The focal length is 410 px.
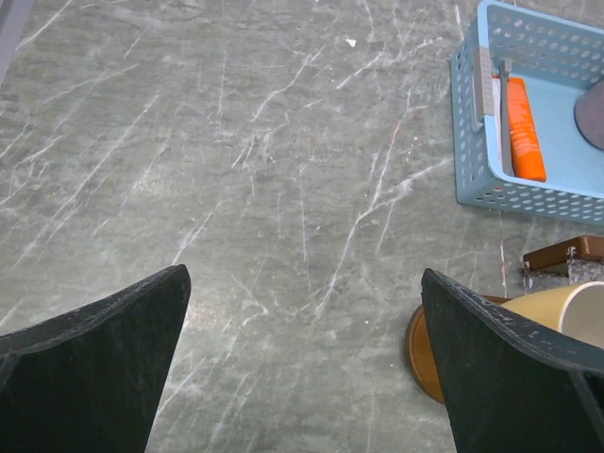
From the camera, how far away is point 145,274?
352mm

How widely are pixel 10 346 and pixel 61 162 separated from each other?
33.9 centimetres

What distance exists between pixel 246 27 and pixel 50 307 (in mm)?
336

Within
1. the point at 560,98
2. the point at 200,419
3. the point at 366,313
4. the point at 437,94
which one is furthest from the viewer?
the point at 560,98

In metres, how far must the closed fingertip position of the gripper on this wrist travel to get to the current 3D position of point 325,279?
0.233

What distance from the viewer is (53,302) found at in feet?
1.090

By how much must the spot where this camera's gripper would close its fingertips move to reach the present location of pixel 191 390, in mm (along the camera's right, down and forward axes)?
(-90, 114, 182)

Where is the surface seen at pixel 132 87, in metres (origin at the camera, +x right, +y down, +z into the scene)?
(-0.164, -0.135, 0.402)

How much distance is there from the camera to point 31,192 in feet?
1.164

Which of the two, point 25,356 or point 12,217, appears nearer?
point 25,356

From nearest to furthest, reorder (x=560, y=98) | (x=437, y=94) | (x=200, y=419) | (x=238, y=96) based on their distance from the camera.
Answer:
(x=200, y=419)
(x=238, y=96)
(x=437, y=94)
(x=560, y=98)

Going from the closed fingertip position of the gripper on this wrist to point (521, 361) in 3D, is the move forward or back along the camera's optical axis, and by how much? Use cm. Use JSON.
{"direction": "back", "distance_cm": 7.5}

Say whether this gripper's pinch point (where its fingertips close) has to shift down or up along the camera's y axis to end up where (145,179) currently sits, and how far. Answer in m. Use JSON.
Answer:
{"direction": "up", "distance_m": 0.061}

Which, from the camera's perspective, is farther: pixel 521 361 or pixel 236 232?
pixel 236 232

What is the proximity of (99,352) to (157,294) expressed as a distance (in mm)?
32

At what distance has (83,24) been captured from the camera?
1.353ft

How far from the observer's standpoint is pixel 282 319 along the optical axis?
0.361 meters

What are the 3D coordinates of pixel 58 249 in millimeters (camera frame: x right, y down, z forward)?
(-201, 19, 345)

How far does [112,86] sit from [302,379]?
0.326m

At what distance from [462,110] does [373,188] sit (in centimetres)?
13.7

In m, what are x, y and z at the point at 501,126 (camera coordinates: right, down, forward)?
(0.227, -0.113, 0.452)

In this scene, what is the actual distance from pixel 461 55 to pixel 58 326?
486 millimetres

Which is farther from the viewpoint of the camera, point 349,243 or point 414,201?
point 414,201

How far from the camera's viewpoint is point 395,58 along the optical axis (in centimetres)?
47.6

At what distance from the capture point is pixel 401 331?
378mm

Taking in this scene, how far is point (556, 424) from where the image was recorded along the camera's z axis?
0.206 ft

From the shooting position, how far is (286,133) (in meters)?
0.418
